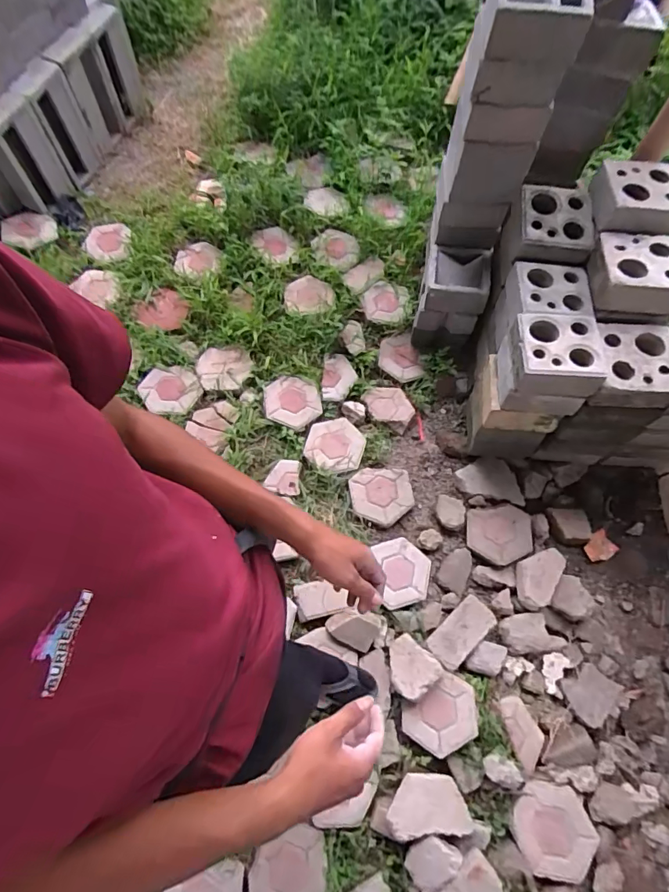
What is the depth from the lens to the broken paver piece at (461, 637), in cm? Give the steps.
Edges: (486, 606), (437, 659)
Actual span across the view: about 21.8 cm
Apparent span = sqrt((486 - 437)^2 + (659 - 606)^2) = 72 px
Focal length: about 460 px
Distance = focal length * actual span / apparent span = 460 * 21.8 / 72 = 139.3 cm
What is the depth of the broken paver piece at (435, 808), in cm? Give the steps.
Edges: (386, 819), (472, 819)
Actual span across the view: about 22.7 cm
Apparent span = 472 - 386 = 86 px
Distance = focal length * actual span / apparent span = 460 * 22.7 / 86 = 121.4 cm
